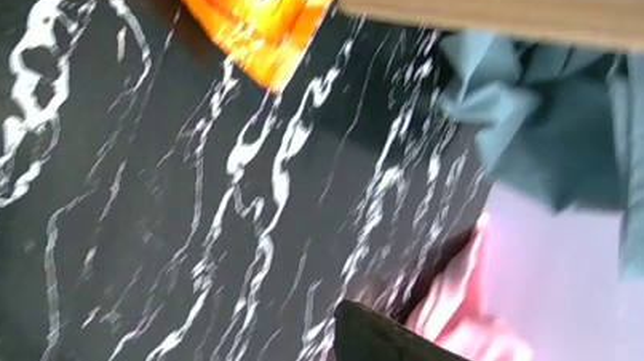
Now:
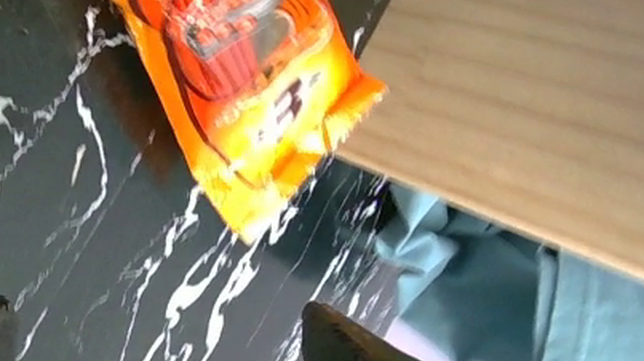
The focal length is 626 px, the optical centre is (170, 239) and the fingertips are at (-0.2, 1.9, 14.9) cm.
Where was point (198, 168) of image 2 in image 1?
[217, 33]
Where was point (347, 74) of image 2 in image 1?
out of view
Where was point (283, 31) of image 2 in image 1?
out of view
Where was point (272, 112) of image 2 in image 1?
out of view
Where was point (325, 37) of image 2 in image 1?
out of view
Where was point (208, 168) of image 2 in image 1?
[225, 31]
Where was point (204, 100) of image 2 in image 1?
out of view
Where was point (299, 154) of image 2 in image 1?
[307, 9]
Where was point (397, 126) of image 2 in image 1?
out of view
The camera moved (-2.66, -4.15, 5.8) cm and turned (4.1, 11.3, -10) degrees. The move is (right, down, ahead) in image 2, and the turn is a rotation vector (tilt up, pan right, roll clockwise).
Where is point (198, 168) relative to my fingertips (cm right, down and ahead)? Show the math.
Match in image 1: (217, 33)
Lens distortion: small
Without the rotation = (217, 33) rotated by (-4.1, -11.3, 10) degrees = (125, 82)
Disparity in y = 82 − 168 = -86 px
Pixels from centre = 82 − 239 = -157 px
Depth = (focal length × move down − pixels from centre × move ahead) ÷ disparity = (626 × (-4.15) − (-157) × 5.8) ÷ (-86) = (-2597.9 − (-910.6)) ÷ (-86) = -1687.3 ÷ (-86) = 19.6 cm
Right of the camera = (x − centre x) × depth ÷ focal length = (198 − 170) × 19.6 ÷ 626 = 0.9 cm
Down from the camera = (y − centre y) × depth ÷ focal length = (168 − 239) × 19.6 ÷ 626 = -2.2 cm
Offset = (right, down, depth) − fingertips = (0.9, -2.2, 19.6) − (-0.2, 1.9, 14.9) = (1.1, -4.1, 4.7) cm
Between the fingers? no
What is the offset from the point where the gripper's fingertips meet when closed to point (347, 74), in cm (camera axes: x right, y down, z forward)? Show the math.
Match in image 1: out of view, so can't triangulate
Depth by eye ≈ 20.2 cm
Right of the camera = (x − centre x) × depth ÷ focal length = (347 − 170) × 20.2 ÷ 626 = 5.7 cm
Down from the camera = (y − centre y) × depth ÷ focal length = (74 − 239) × 20.2 ÷ 626 = -5.3 cm
Offset = (right, down, depth) − fingertips = (5.7, -5.3, 20.2) − (-0.2, 1.9, 14.9) = (5.9, -7.2, 5.3) cm
Between the fingers? no
